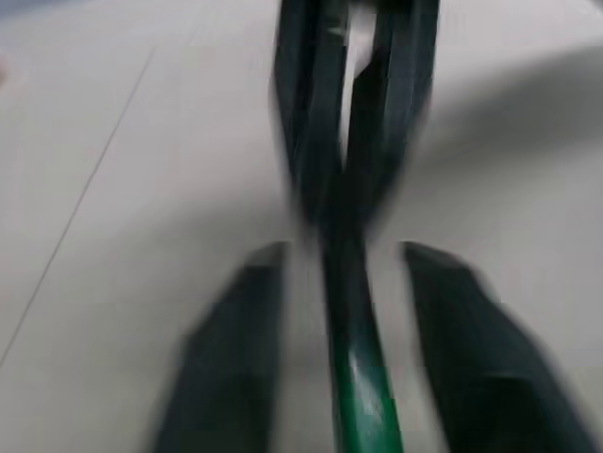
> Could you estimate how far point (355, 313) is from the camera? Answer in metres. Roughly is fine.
0.09 metres.
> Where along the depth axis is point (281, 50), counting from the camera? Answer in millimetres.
91 millimetres.
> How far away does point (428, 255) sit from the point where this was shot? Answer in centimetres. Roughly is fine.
9 centimetres.
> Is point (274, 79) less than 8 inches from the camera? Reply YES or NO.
YES.
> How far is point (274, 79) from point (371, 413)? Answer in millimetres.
76 millimetres.
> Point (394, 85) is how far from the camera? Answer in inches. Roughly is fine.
3 inches.
